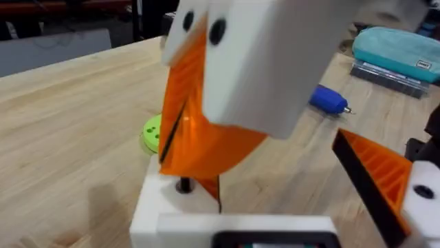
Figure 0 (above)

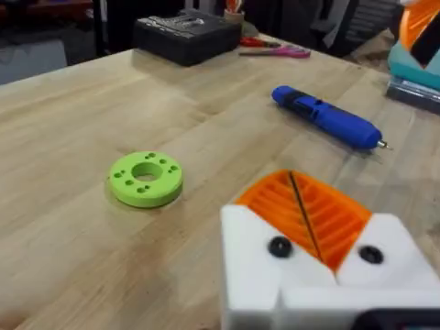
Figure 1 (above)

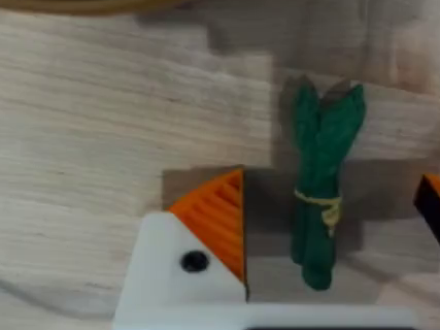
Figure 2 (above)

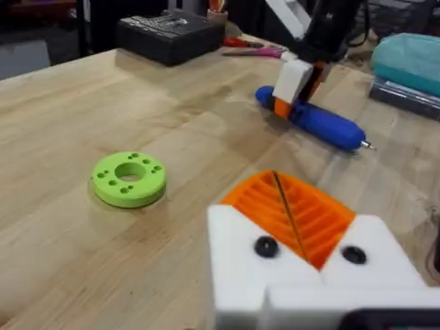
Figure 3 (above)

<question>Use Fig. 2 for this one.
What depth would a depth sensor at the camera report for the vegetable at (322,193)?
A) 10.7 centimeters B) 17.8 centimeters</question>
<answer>B) 17.8 centimeters</answer>
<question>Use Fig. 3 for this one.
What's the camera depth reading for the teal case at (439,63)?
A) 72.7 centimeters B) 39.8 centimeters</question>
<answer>A) 72.7 centimeters</answer>
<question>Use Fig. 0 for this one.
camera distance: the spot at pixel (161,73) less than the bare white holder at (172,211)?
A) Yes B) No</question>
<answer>B) No</answer>
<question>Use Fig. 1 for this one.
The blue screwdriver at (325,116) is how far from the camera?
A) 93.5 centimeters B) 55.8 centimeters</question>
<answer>B) 55.8 centimeters</answer>
